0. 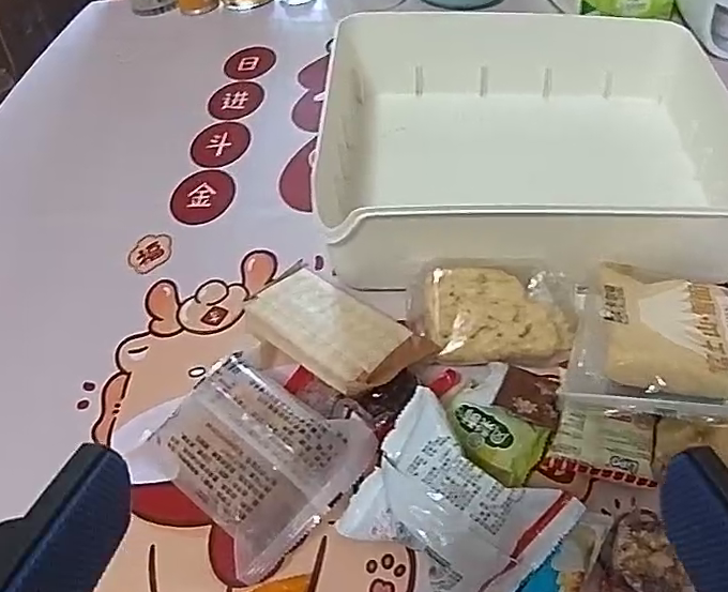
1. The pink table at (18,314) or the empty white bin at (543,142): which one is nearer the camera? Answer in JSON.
{"estimate": "pink table"}
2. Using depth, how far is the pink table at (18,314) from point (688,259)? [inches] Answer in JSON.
{"estimate_in": 19.6}
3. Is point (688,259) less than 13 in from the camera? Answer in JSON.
{"estimate": false}
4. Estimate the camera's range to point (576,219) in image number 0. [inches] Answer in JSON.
{"estimate_in": 15.1}
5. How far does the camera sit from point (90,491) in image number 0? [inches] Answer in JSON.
{"estimate_in": 3.8}
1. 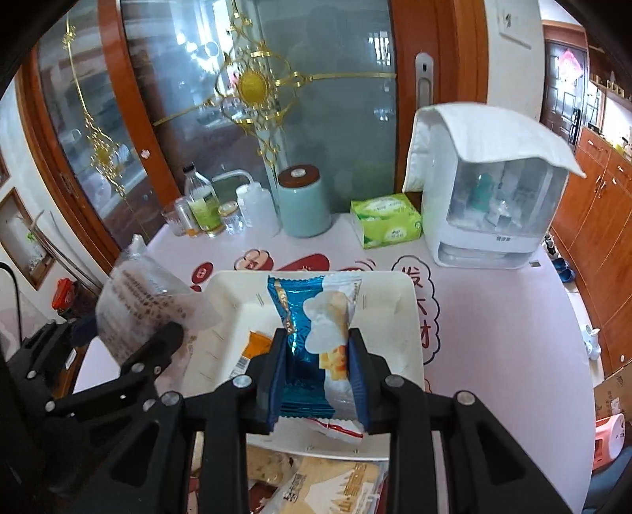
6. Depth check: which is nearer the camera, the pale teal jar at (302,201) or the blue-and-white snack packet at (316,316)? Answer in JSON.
{"estimate": "blue-and-white snack packet"}
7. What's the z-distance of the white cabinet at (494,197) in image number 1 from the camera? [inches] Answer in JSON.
{"estimate_in": 12.2}
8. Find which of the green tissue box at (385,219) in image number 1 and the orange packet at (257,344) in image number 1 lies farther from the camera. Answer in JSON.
{"estimate": "green tissue box"}
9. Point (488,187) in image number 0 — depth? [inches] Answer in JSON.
{"estimate_in": 20.2}
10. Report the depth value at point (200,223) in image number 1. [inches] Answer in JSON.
{"estimate_in": 22.0}
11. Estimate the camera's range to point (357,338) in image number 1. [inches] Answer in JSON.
{"estimate_in": 4.1}
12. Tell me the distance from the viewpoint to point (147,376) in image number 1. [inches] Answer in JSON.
{"estimate_in": 3.6}
